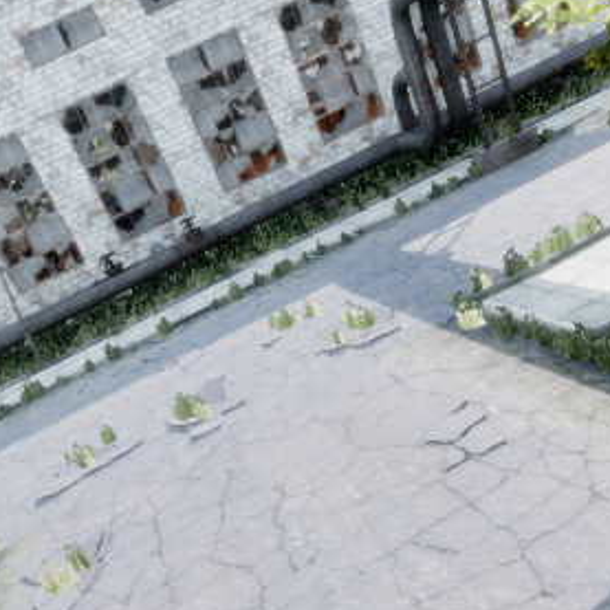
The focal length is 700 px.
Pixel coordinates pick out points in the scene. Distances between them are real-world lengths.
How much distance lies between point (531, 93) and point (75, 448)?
82.1 ft

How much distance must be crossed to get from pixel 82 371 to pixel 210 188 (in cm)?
1202

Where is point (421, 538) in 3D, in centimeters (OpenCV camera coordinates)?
(117, 235, 680)

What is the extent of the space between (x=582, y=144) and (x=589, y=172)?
10.5 feet

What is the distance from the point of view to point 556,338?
986 cm

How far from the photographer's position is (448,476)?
7663 millimetres

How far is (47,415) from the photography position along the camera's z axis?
1683 cm

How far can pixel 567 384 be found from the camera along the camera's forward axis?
28.1ft

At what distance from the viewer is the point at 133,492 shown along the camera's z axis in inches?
416

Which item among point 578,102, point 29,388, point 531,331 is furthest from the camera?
point 578,102

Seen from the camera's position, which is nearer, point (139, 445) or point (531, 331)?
point (531, 331)

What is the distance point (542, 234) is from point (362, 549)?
9.08 meters

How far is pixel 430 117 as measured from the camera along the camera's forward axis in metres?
23.7

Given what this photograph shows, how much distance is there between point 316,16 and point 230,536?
43.4 meters

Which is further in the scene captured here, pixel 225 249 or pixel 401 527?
pixel 225 249

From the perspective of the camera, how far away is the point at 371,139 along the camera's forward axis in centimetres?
3083

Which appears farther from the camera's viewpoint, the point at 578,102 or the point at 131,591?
the point at 578,102

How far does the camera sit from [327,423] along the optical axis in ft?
33.3

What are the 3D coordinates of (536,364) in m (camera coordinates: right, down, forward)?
(3.00, 0.84, 9.36)

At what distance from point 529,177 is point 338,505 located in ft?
43.5

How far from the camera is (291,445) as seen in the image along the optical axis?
992 cm

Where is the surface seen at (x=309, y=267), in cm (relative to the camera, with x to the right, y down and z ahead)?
(9, -85, 1981)

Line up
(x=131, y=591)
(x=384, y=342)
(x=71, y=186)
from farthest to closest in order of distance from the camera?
(x=71, y=186)
(x=384, y=342)
(x=131, y=591)
